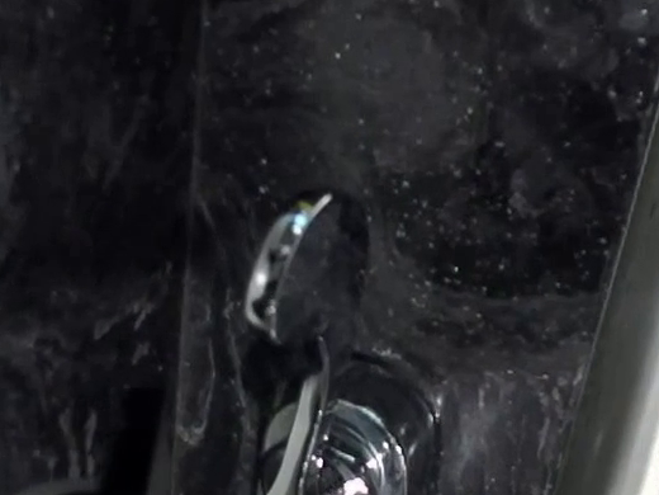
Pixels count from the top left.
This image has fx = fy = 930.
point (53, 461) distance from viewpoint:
0.24 metres
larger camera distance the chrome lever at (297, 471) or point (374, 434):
point (374, 434)
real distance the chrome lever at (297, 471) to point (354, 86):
0.10 metres
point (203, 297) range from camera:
0.29 metres
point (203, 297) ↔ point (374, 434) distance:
0.07 metres
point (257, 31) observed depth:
0.26 metres
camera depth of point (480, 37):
0.24 metres
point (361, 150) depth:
0.25 metres
